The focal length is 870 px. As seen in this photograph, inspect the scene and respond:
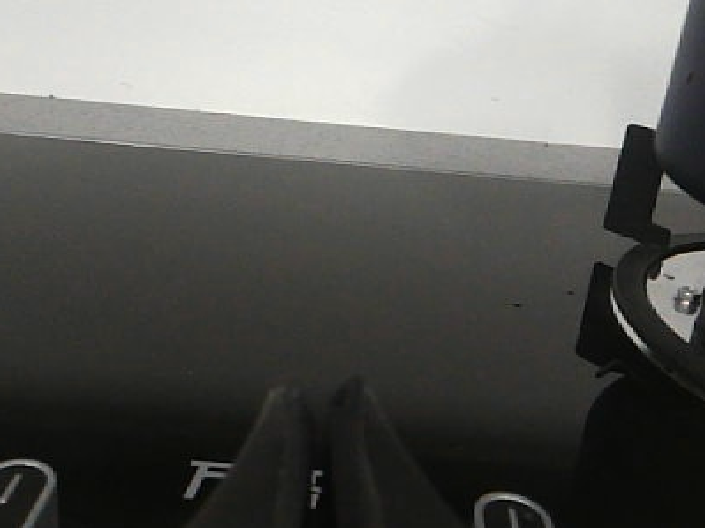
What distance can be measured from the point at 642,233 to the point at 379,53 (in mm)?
227

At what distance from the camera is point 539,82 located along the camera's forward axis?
56.2cm

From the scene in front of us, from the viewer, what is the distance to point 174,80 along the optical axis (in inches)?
21.83

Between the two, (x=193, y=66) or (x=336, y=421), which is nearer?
(x=336, y=421)

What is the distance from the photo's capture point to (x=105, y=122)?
520mm

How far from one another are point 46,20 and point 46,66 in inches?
1.16

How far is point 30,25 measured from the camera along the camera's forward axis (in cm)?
53.6

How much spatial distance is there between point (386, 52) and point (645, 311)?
278mm

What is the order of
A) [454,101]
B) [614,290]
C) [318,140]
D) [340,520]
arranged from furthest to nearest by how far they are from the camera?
[454,101] > [318,140] > [614,290] > [340,520]

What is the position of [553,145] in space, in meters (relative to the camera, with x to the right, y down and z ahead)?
(0.129, -0.076, 0.558)

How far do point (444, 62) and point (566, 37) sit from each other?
0.077 m

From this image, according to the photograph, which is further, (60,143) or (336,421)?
(60,143)

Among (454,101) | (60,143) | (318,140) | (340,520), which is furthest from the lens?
(454,101)

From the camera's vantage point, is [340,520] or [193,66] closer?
[340,520]

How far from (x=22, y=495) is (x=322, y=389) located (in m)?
0.132

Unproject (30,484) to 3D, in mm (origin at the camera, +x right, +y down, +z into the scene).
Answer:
(-63, 43, 173)

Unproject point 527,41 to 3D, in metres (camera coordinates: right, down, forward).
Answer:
(0.111, -0.141, 0.550)

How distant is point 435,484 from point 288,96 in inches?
14.20

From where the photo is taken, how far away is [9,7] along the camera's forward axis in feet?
1.742

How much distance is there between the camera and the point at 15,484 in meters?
0.173

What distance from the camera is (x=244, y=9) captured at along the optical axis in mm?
536

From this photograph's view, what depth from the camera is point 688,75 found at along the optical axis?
30.3 cm

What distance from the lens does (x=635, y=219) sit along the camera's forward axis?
39.6cm
